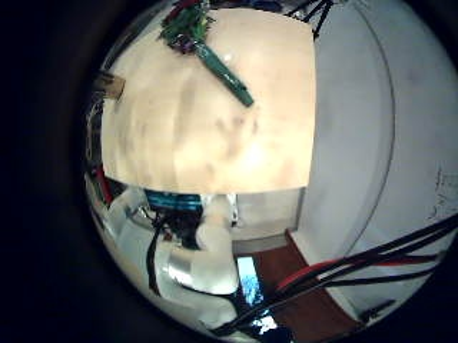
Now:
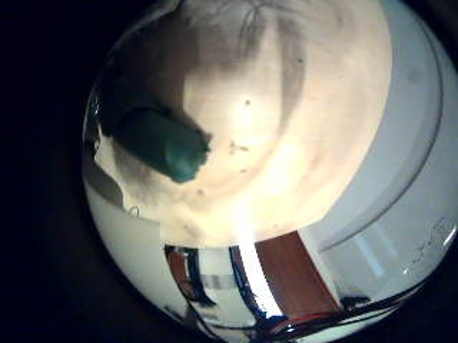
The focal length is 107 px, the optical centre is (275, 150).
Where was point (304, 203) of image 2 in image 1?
[281, 145]
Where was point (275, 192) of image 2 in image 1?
[267, 128]
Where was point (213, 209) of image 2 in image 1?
[244, 131]
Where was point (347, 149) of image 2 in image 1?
[294, 117]
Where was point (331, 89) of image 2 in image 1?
[279, 97]
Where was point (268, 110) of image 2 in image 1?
[264, 101]
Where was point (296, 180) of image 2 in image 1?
[274, 125]
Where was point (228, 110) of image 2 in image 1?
[256, 100]
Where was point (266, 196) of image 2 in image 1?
[263, 130]
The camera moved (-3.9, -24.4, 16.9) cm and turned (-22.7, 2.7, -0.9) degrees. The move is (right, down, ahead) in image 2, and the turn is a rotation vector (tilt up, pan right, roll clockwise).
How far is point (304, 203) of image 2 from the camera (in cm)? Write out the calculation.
In image 1: (281, 145)
Lens distortion: small
Corrected for the turn = (281, 145) rotated by (22.7, -2.7, 0.9) degrees = (277, 99)
Disparity in y = 99 − 203 = -104 px
Pixels from centre = 99 − 150 = -51 px
Depth = (focal length × move down − pixels from centre × move ahead) / disparity = (107 × (-24.4) − (-51) × 16.9) / (-104) = (-2610.8 − (-861.9)) / (-104) = -1748.9 / (-104) = 16.8 cm
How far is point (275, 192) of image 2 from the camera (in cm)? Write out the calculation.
In image 1: (267, 128)
Lens distortion: small
Corrected for the turn = (267, 128) rotated by (22.7, -2.7, 0.9) degrees = (261, 76)
Disparity in y = 76 − 192 = -116 px
Pixels from centre = 76 − 150 = -74 px
Depth = (focal length × move down − pixels from centre × move ahead) / disparity = (107 × (-24.4) − (-74) × 16.9) / (-116) = (-2610.8 − (-1250.6)) / (-116) = -1360.2 / (-116) = 11.7 cm
